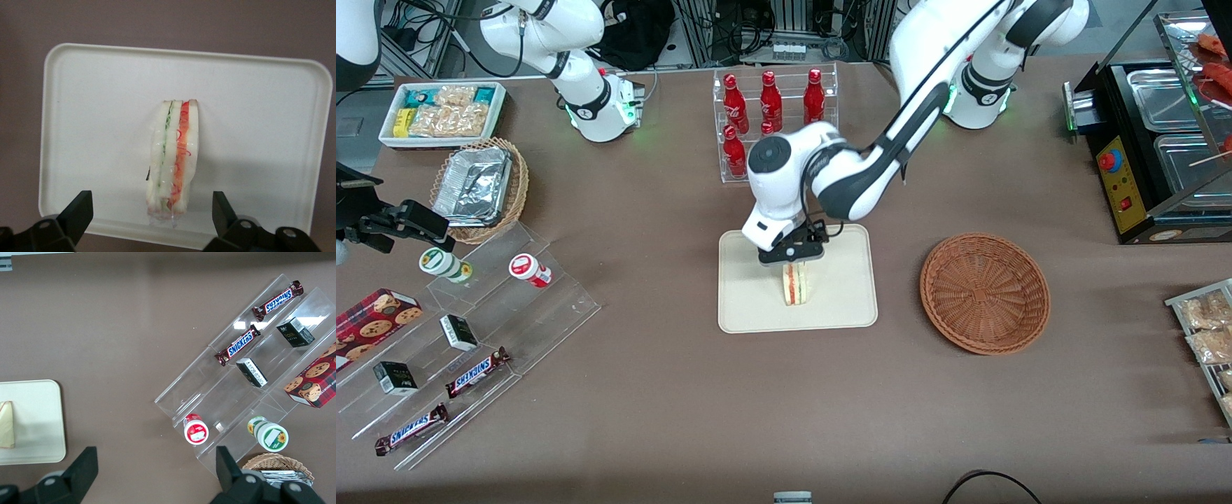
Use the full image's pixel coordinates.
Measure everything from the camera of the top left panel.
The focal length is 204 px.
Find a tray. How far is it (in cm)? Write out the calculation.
Position in the image: (94, 105)
Endpoints: (41, 139), (321, 159)
Span in pixels = √((321 − 41)² + (159 − 139)²) = 281 px
Physical span ≈ 38.8 cm
Distance = focal length × physical span ÷ span in pixels = 204 × 38.8 ÷ 281 = 28.2 cm
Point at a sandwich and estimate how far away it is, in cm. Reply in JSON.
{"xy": [173, 152], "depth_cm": 21.3}
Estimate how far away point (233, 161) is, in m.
0.28
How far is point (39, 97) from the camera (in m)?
0.30
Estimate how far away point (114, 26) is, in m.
0.28
